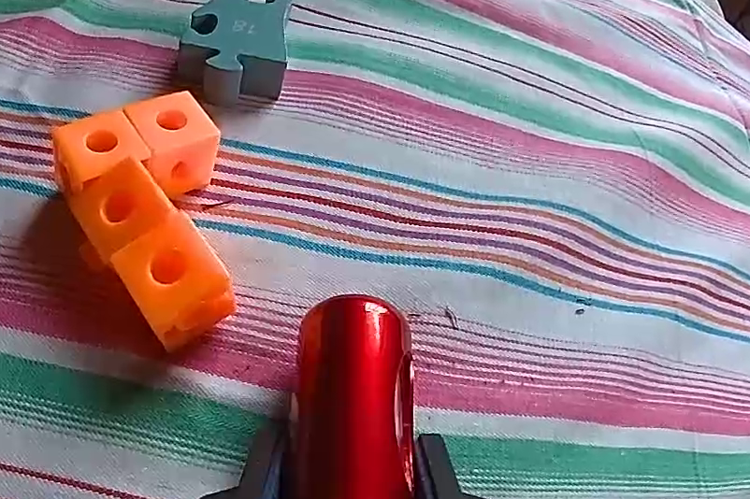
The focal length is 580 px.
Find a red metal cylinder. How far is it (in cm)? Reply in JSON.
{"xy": [355, 449], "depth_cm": 10.4}
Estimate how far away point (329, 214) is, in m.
0.16
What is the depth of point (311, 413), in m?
0.11
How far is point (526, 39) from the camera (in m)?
0.23
